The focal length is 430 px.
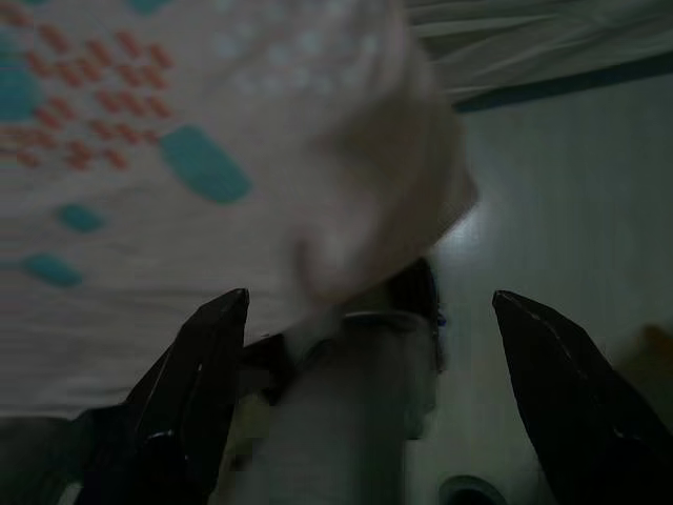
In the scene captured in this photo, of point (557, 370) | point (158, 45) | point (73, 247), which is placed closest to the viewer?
point (557, 370)

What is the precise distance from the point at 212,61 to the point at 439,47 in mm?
166

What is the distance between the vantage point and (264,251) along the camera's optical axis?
0.753ft

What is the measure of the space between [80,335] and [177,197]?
0.450 ft

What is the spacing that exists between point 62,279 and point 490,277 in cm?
61.2

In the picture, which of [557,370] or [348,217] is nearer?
[557,370]

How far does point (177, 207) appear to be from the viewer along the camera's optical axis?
20.8 centimetres

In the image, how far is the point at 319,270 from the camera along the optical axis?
0.24 meters

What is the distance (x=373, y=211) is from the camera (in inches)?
8.80

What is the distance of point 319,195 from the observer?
20.7cm

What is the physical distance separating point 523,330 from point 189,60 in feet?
0.50

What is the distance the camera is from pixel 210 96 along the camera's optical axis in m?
0.17

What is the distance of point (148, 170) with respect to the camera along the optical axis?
19.3 centimetres

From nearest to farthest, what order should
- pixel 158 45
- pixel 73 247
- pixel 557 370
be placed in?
1. pixel 557 370
2. pixel 158 45
3. pixel 73 247

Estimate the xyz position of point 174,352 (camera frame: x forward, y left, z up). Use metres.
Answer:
(0.082, 0.031, -0.020)

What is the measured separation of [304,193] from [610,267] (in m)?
0.62

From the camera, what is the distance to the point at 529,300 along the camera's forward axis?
4.06 inches

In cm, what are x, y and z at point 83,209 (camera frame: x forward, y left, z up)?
(20.3, 12.1, 1.8)

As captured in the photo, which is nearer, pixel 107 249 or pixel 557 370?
pixel 557 370

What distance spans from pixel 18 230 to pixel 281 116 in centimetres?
14.4

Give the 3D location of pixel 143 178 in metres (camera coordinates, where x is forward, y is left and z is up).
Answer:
(0.195, 0.089, 0.032)

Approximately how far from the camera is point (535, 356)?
0.09 m

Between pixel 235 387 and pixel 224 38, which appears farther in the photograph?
pixel 224 38
